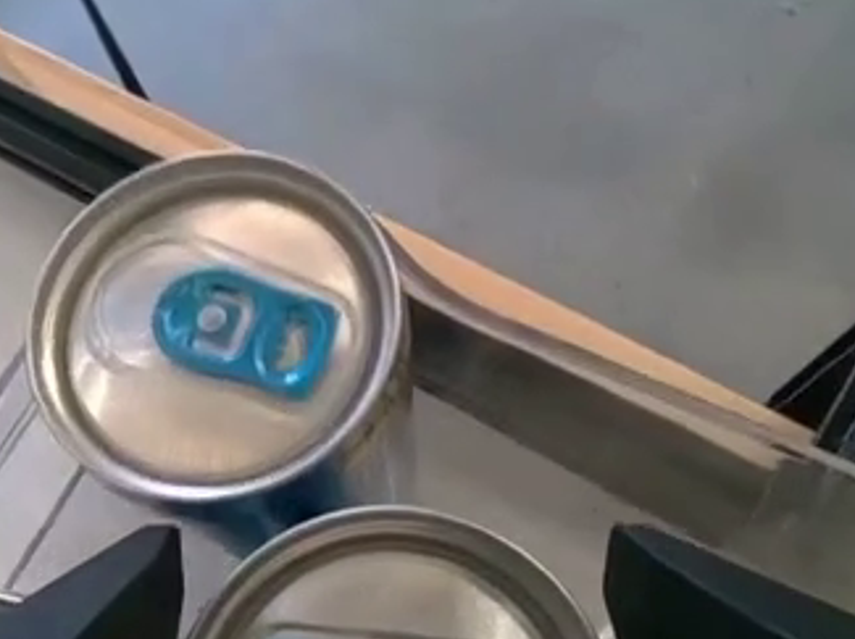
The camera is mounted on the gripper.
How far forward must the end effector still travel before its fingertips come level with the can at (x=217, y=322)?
1.2 centimetres
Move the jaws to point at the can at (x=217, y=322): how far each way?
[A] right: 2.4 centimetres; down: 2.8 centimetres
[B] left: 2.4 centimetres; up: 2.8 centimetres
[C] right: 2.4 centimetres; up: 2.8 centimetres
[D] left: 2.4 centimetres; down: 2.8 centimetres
B
